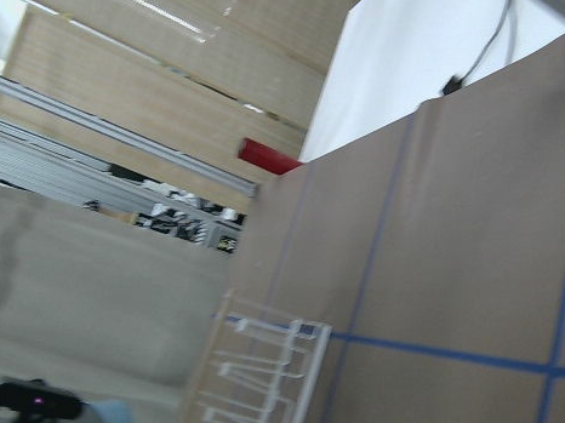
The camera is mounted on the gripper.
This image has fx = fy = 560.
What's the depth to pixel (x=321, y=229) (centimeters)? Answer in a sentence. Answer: Measured from the camera, pixel (x=321, y=229) is 87.1 cm away.
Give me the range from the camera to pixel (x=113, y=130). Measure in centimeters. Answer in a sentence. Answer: The estimated depth of pixel (x=113, y=130) from the camera is 164.7 cm.
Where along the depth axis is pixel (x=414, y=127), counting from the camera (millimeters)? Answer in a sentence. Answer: The z-distance from the camera to pixel (x=414, y=127) is 786 mm.
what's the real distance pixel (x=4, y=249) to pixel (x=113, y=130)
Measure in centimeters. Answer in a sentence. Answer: The distance from pixel (x=4, y=249) to pixel (x=113, y=130) is 44.2 cm.
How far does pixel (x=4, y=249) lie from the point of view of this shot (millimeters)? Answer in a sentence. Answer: From where the picture was taken, pixel (x=4, y=249) is about 1563 mm away.
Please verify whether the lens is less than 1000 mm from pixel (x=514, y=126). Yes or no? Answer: yes
